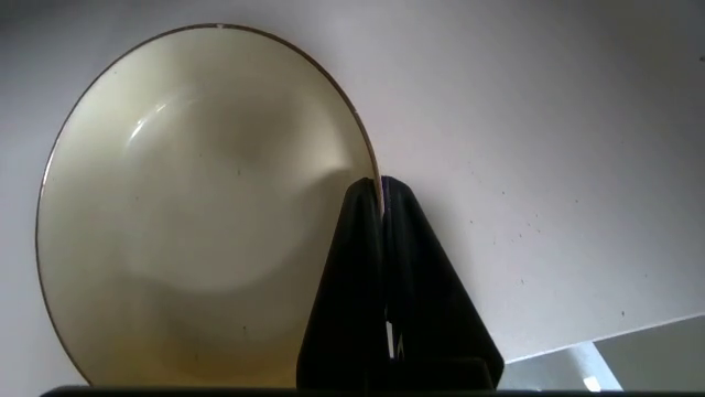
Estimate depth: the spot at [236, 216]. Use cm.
~18.9cm
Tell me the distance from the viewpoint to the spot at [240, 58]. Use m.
~0.165m
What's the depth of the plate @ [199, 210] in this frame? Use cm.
~19.0cm
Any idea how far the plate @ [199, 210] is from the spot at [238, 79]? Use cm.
~7.0cm
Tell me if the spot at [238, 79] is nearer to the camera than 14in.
yes
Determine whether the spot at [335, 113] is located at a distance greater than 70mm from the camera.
yes
